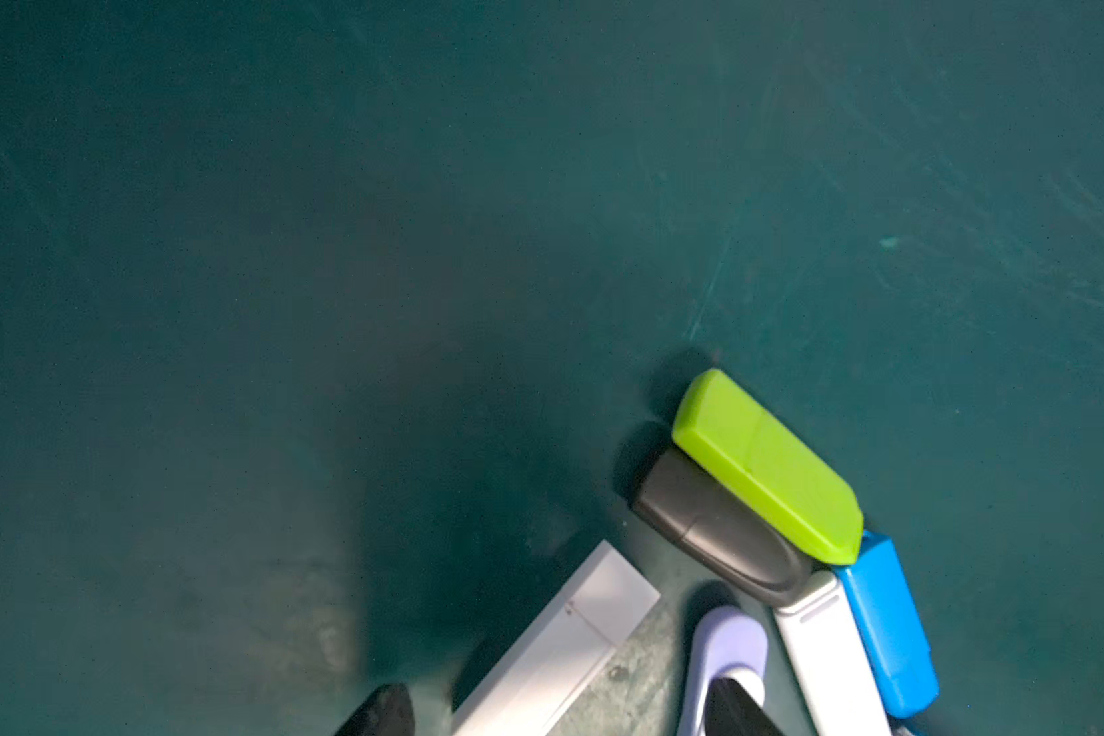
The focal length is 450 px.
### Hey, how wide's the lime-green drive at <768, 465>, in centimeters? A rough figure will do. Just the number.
2

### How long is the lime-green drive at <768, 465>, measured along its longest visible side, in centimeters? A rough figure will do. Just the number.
6

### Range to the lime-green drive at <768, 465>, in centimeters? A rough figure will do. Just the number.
10

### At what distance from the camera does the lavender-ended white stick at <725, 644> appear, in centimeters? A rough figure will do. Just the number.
11

